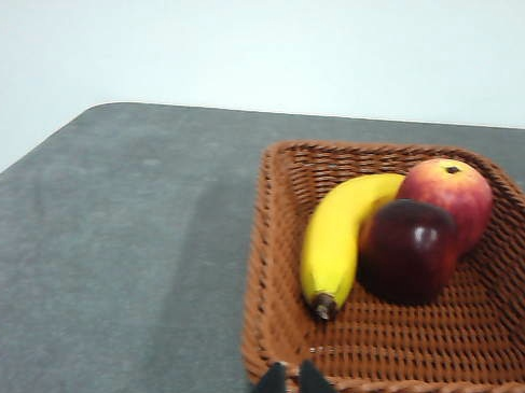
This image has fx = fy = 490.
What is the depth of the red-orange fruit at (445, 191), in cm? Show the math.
Real span ≈ 6.8 cm
Opposite edges: (417, 164), (484, 229)
Apparent span = sqrt((484 - 417)^2 + (229 - 164)^2) = 93 px
Depth = focal length * real span / apparent span = 490 * 6.8 / 93 = 35.8 cm
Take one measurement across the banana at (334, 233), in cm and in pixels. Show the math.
Real span ≈ 3.9 cm
Opposite edges: (309, 221), (357, 245)
Apparent span = sqrt((357 - 309)^2 + (245 - 221)^2) = 54 px
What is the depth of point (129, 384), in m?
0.274
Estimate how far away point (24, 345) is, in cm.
29.6
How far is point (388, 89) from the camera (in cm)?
70.9
